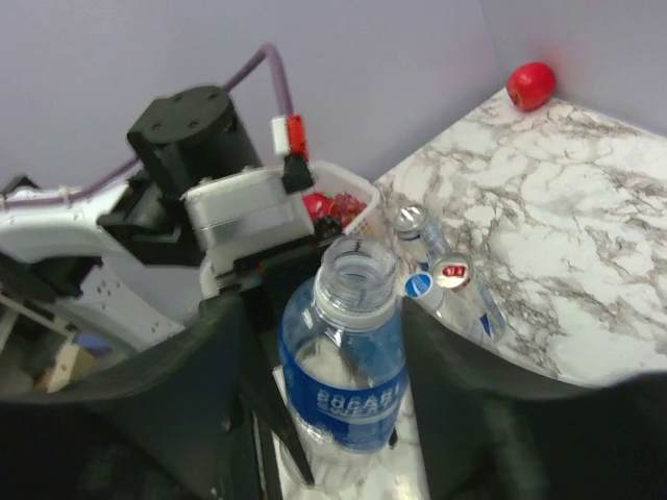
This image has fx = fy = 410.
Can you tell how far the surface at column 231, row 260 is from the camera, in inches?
8.6 in

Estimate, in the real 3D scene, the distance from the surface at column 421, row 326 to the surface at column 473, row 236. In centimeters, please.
56.5 cm

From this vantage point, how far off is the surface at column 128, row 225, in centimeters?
29.5 cm

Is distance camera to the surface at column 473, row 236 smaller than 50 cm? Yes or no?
no

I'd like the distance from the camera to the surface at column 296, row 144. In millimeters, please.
179 mm

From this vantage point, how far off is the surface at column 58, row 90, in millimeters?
654 mm

